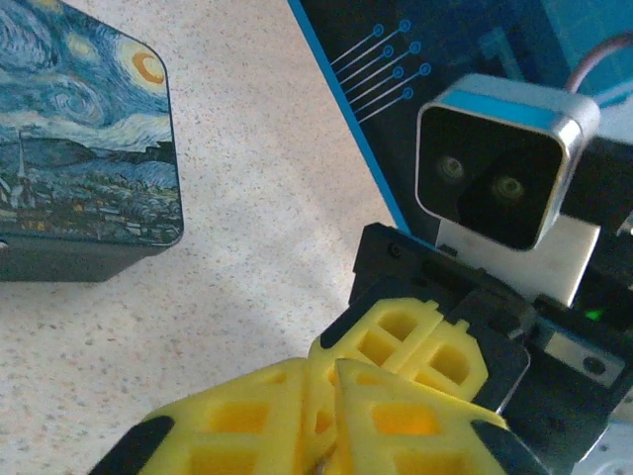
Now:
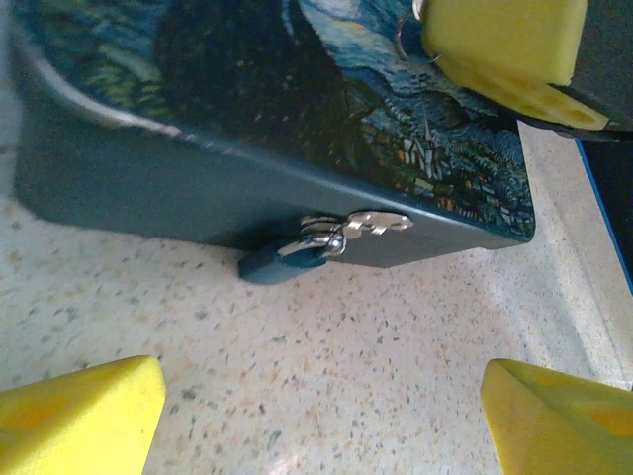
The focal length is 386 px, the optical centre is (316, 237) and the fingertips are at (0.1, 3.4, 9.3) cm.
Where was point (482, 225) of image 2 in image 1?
[92, 238]
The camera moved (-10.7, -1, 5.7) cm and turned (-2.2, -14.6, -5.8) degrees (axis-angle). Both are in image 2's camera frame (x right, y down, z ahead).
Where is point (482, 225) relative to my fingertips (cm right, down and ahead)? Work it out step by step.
Same point in image 1: (92, 238)
Lens distortion: small
With the camera's turn undone = (92, 238) rotated by (2.2, 14.6, 5.8) degrees = (210, 208)
Disparity in x = 210 - 482 = -272 px
Pixels from centre = 210 - 316 = -106 px
Depth = (focal length · move right - pixels from centre · move ahead) / disparity = (386 · (-10.7) - (-106) · 5.7) / (-272) = (-4130.2 - (-604.2)) / (-272) = -3526 / (-272) = 13.0 cm
Right of the camera = (x - centre x) · depth / focal length = (482 - 316) · 13.0 / 386 = 5.6 cm
Down from the camera = (y - centre y) · depth / focal length = (225 - 237) · 13.0 / 386 = -0.4 cm
Offset = (right, down, depth) - fingertips = (5.6, -0.4, 13.0) - (0.1, 3.4, 9.3) = (5.5, -3.8, 3.7) cm
Would closing now pinch that exact spot? no
